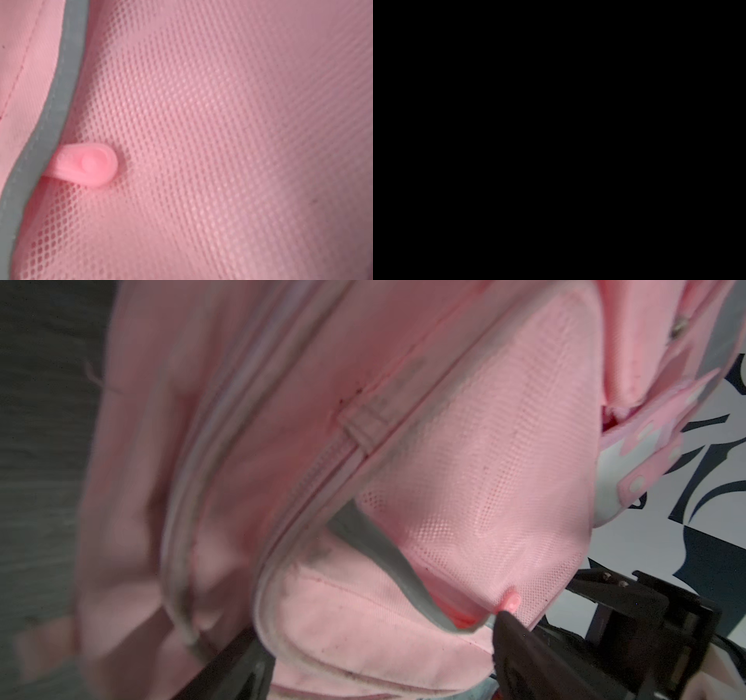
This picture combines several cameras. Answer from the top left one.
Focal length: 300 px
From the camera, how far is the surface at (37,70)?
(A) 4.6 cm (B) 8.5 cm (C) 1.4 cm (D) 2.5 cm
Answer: (B) 8.5 cm
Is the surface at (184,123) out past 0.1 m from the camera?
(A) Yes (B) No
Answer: (B) No
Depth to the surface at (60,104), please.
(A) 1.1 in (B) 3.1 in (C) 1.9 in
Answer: (B) 3.1 in
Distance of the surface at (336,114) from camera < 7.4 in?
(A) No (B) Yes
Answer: (B) Yes
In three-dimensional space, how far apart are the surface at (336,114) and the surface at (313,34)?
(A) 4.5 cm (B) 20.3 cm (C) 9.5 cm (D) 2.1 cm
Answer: (D) 2.1 cm
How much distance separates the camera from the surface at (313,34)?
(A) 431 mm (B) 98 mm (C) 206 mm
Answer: (B) 98 mm
